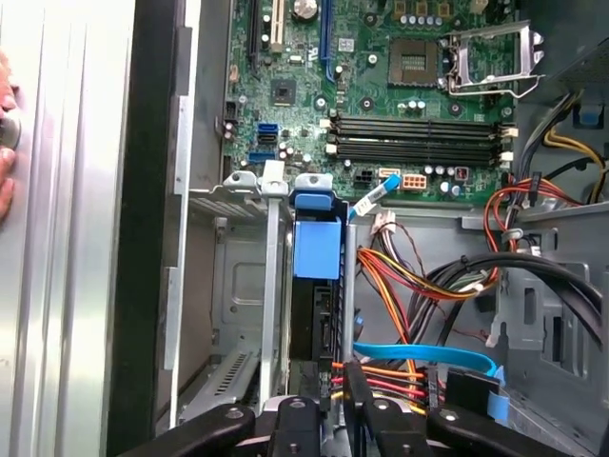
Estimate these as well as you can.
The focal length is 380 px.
In this picture, how far from the camera is the motherboard at (337, 90)? Give it in centimetres. Roughly 32.5 cm from the viewpoint.
For a two-finger grasp, how wide is the small square chip at (282, 88)? Give it in centimetres. That'd be about 2.1 cm.
What distance separates the small square chip at (282, 88) from the camera? Give it in centimetres. Somewhere near 32.4 cm.
